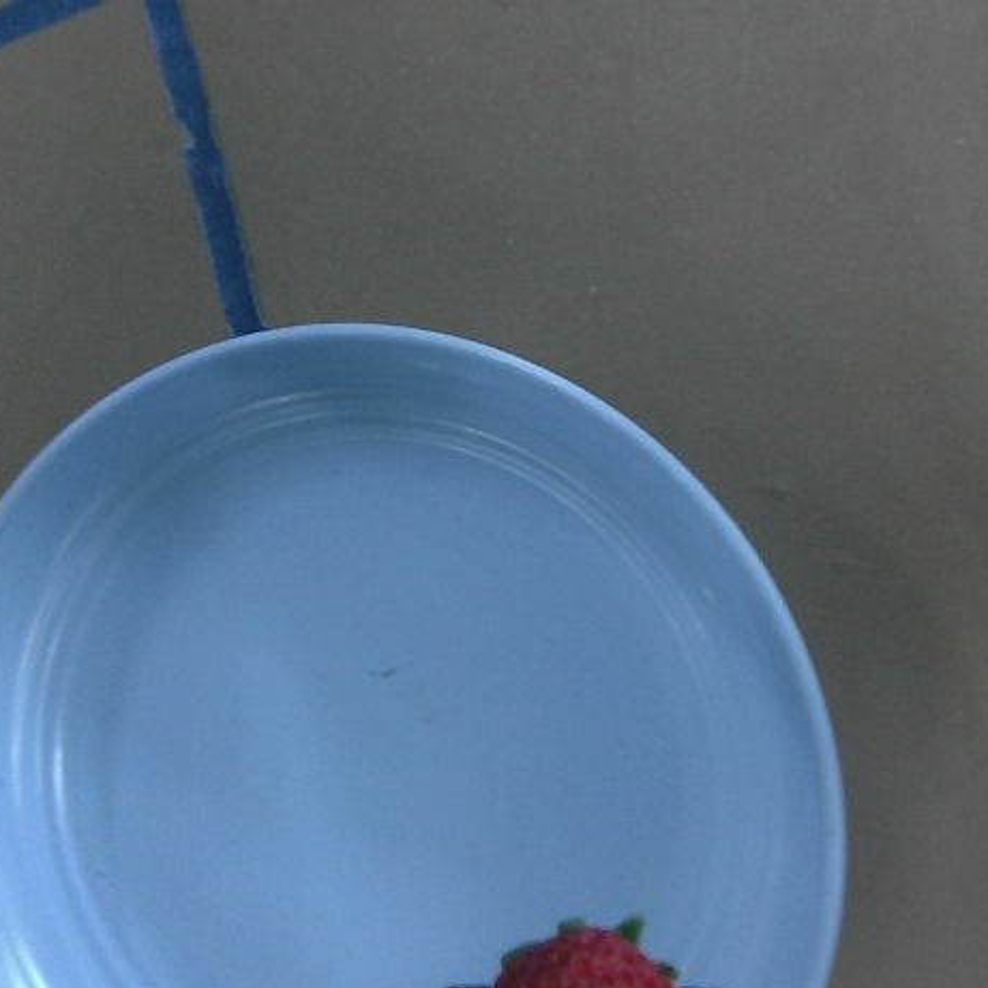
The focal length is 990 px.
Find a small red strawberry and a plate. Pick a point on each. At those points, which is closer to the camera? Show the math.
Small red strawberry: pixel (586, 982), depth: about 14.0 cm
Plate: pixel (350, 710), depth: about 22.8 cm
Depths: 14.0 < 22.8
Closer: small red strawberry
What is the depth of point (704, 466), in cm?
21.5
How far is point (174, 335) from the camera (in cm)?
24.1
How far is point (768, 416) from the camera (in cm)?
21.2
